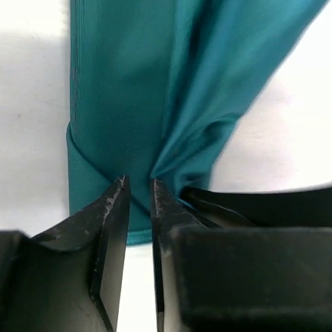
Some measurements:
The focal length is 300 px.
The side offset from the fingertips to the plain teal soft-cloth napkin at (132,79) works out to 0.4 cm to the left.
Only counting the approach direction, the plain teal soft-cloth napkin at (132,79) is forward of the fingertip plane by 5.1 cm.
